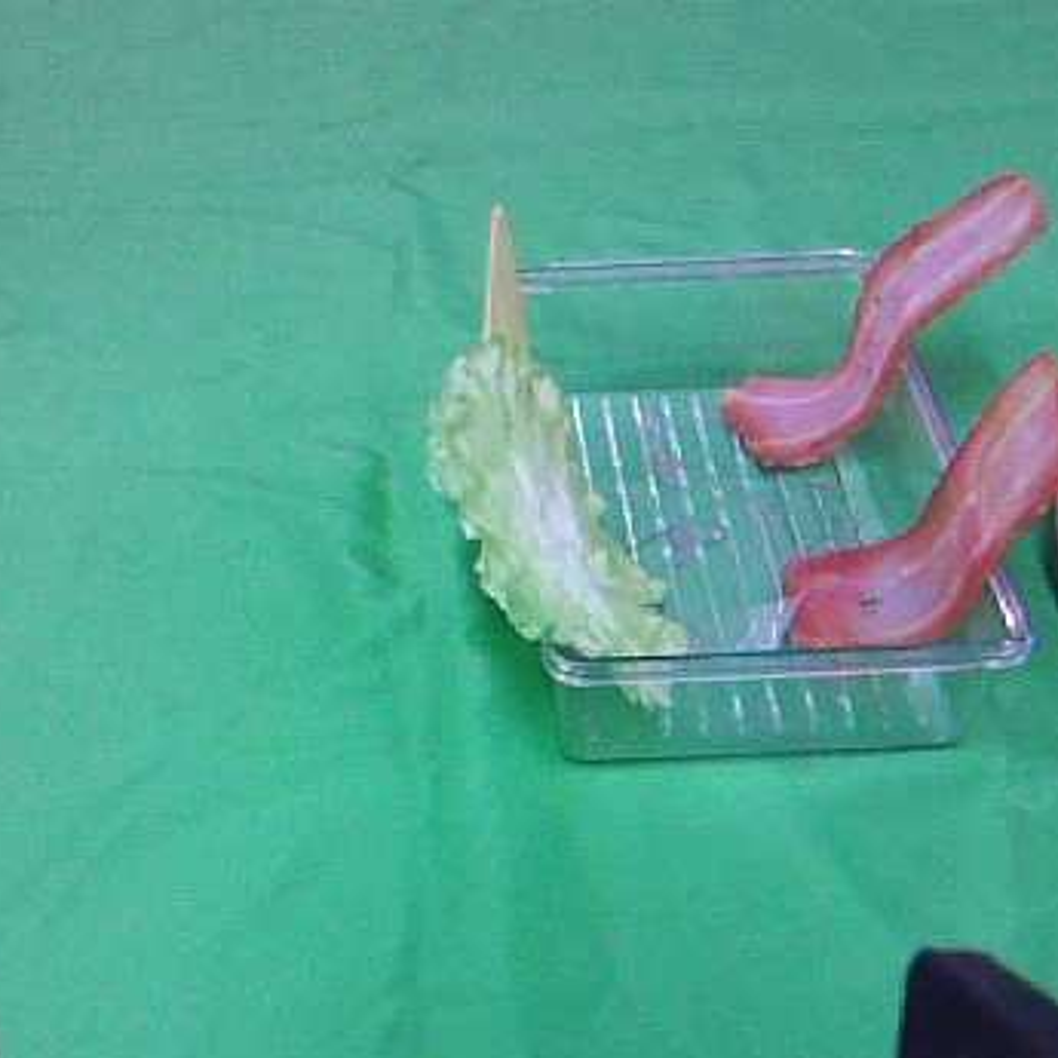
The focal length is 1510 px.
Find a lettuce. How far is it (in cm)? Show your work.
Location: (553, 568)
Edge pixels: (454, 366), (611, 654)
Apparent size = √((611 - 454)² + (654 - 366)²) = 328 px
Actual size ≈ 9.4 cm
Distance from the camera = focal length × actual size / apparent size = 1510 × 9.4 / 328 = 43.3 cm
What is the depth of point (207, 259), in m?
0.626
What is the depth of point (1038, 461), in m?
0.412
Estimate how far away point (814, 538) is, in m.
0.510
